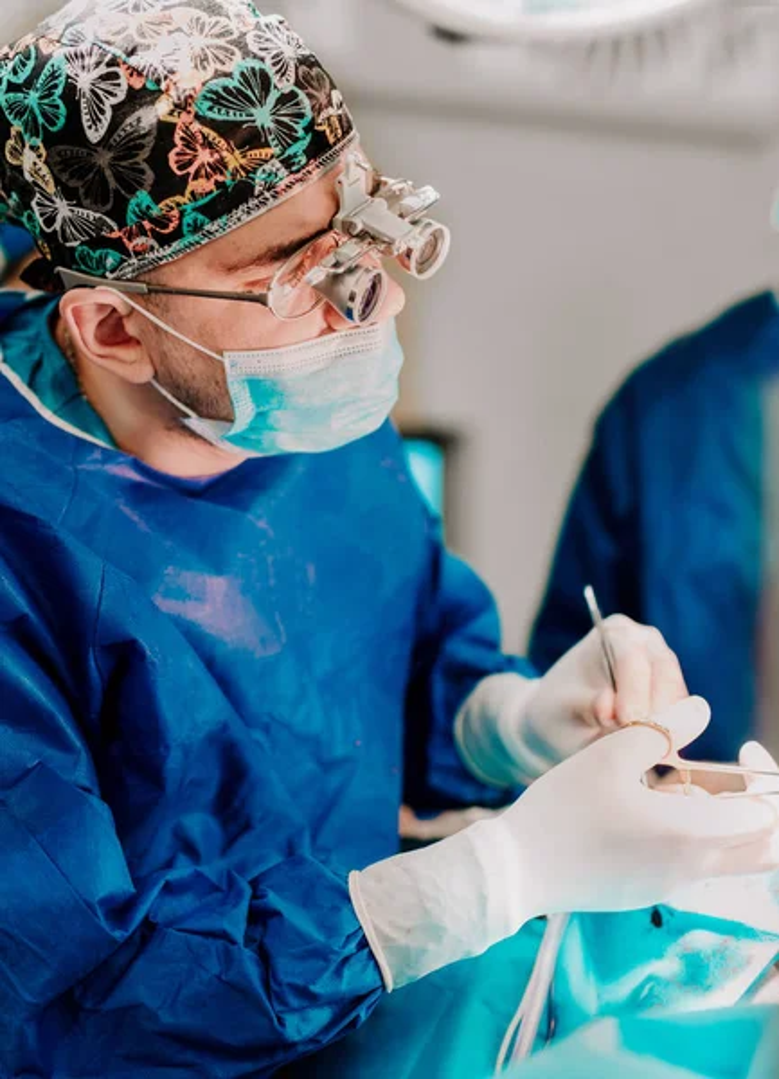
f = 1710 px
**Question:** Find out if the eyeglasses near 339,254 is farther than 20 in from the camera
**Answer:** yes

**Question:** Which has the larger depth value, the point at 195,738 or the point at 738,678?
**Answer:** point at 738,678

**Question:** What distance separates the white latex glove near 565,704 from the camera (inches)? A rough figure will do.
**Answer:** 36

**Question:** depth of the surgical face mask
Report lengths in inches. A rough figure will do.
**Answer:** 34

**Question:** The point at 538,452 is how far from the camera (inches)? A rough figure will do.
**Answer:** 45

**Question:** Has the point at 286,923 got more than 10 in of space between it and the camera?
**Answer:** yes

